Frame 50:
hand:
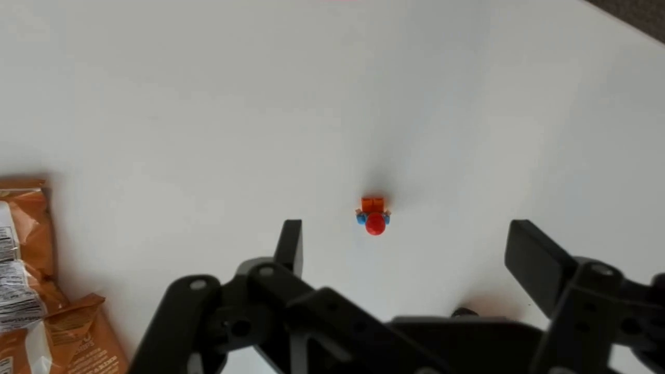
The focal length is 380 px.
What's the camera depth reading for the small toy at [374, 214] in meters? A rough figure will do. Roughly 0.24 m
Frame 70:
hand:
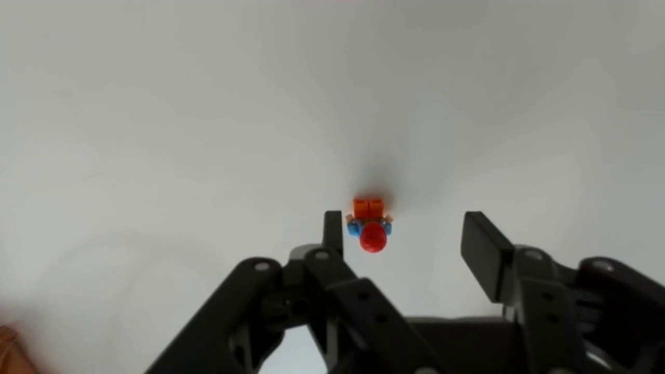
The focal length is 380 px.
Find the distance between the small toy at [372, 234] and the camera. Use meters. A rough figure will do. Roughly 0.17 m
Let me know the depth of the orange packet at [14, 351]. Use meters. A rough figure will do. Roughly 0.23 m
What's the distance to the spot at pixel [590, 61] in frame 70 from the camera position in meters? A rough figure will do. Roughly 0.18 m
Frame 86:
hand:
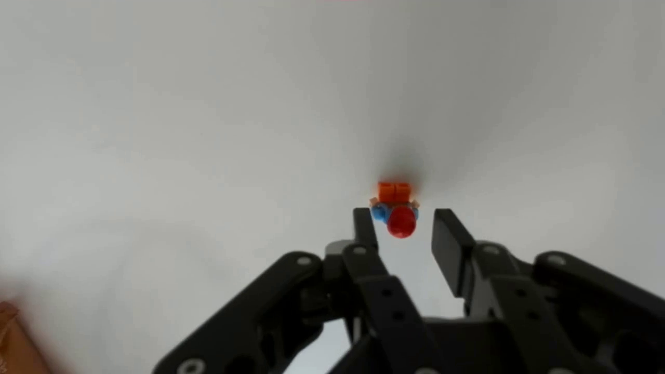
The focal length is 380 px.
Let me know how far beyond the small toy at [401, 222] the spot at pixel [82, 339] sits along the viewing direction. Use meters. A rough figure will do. Roughly 0.07 m
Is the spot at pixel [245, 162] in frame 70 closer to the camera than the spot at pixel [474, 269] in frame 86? Nope
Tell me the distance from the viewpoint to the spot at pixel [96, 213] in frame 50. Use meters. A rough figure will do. Roughly 0.28 m
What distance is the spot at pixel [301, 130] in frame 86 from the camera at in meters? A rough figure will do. Roughly 0.18 m
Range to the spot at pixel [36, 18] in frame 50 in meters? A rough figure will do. Roughly 0.24 m
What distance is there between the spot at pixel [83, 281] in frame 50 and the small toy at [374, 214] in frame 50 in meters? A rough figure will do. Roughly 0.24 m
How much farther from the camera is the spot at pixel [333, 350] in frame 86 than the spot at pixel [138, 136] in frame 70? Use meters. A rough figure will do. 0.04 m
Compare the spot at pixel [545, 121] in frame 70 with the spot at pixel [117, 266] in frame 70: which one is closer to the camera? The spot at pixel [545, 121] in frame 70
